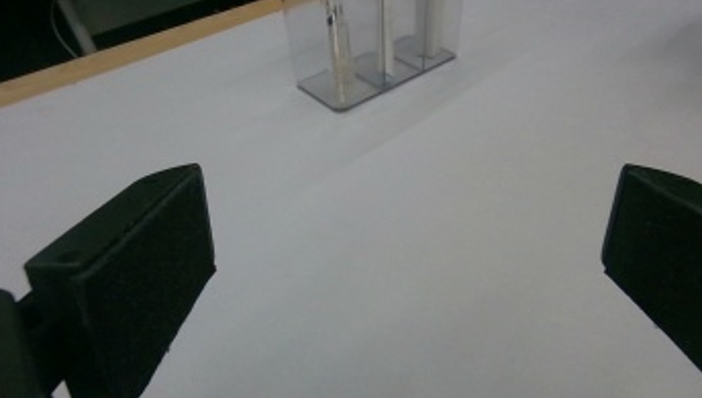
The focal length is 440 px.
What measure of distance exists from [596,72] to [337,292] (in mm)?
278

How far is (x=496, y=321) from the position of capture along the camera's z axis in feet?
0.62

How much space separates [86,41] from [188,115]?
57.01 inches

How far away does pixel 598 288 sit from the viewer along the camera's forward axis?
0.20 m

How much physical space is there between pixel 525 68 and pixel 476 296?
228mm

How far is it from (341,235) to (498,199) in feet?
0.30

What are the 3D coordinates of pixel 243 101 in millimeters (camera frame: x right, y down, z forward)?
(-81, -75, 344)

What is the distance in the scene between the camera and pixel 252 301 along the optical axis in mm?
208

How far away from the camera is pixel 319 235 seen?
235mm

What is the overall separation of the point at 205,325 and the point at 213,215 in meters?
0.07

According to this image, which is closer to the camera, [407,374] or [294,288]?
[407,374]

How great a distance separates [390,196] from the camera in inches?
9.94

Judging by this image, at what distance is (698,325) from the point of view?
0.233ft

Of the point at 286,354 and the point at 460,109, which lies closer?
the point at 286,354

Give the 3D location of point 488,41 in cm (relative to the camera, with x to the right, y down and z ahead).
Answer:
(12.3, -14.0, 38.9)

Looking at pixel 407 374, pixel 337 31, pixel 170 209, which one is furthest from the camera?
pixel 337 31

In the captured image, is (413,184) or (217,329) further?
(413,184)

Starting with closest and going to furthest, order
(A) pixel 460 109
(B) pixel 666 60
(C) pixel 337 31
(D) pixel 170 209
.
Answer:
(D) pixel 170 209
(C) pixel 337 31
(A) pixel 460 109
(B) pixel 666 60

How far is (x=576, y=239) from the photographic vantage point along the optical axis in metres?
0.22

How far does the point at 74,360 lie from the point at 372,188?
0.674ft

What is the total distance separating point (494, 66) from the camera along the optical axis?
35.6 centimetres

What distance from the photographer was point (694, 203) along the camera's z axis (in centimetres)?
7.0

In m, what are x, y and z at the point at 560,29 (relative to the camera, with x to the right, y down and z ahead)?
(0.193, -0.156, 0.397)
